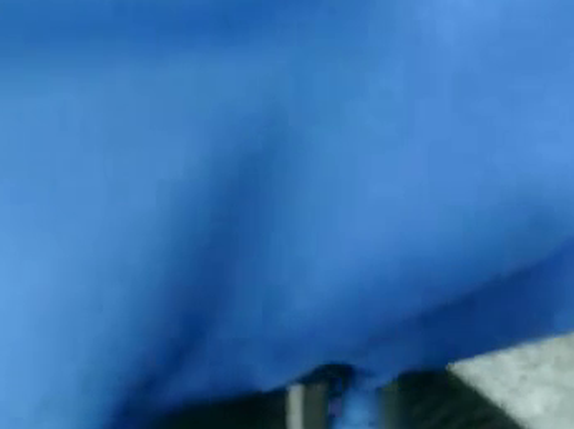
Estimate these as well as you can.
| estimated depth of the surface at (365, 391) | 12.0 cm |
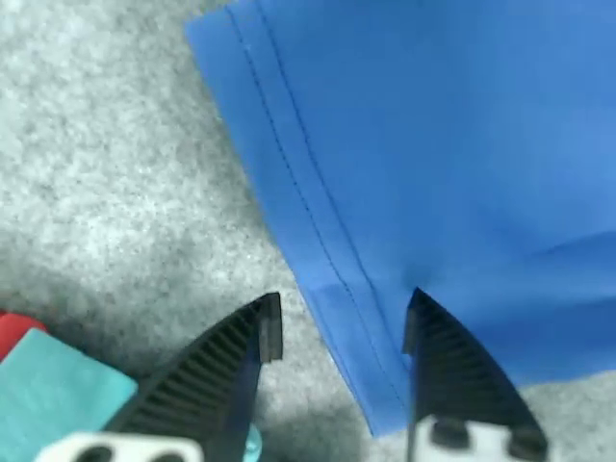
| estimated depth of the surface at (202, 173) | 12.7 cm |
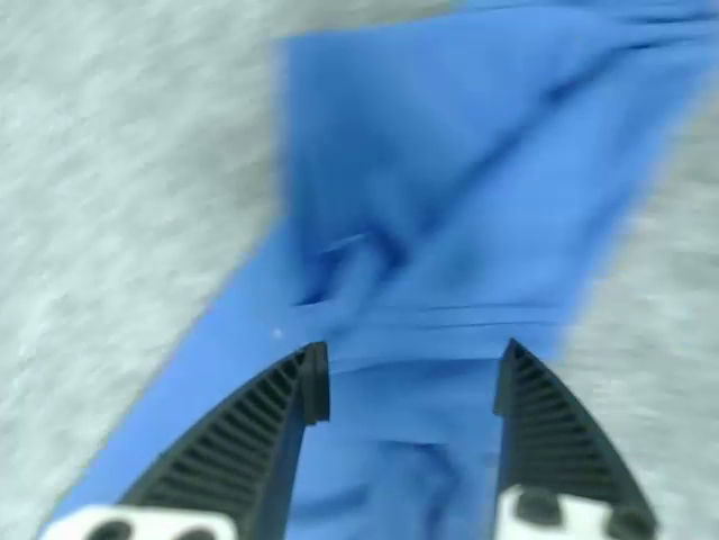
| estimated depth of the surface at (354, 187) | 18.9 cm |
